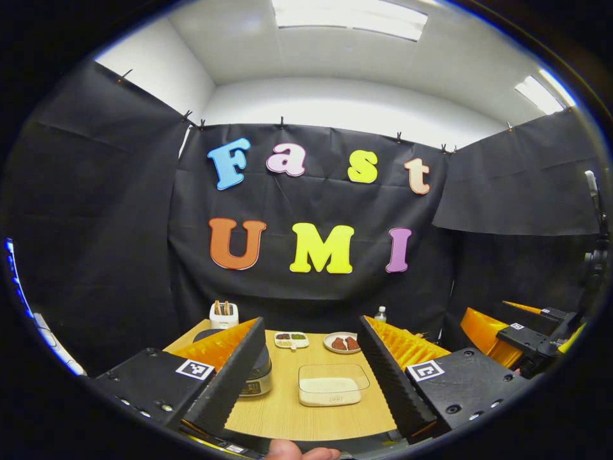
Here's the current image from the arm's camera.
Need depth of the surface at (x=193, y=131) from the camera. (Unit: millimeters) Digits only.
1011
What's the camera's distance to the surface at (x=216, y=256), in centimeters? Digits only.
99.5
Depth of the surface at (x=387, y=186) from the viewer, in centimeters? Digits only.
108.9
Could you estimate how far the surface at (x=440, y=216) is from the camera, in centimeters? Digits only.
103.4
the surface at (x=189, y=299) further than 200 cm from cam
no
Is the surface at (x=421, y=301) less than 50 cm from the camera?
no
